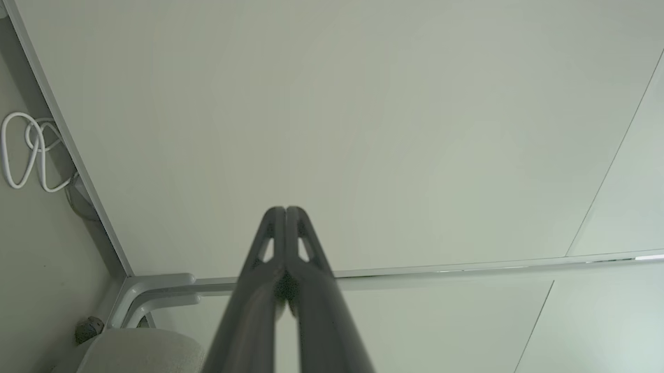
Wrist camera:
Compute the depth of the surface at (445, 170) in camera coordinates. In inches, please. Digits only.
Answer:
31.3
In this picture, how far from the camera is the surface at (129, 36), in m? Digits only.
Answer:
0.572
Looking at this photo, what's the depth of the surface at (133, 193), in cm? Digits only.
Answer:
73.6
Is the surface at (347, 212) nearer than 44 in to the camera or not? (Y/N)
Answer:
Y
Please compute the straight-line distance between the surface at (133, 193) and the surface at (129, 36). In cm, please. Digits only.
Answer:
34.1
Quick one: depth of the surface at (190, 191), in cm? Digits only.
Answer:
75.1
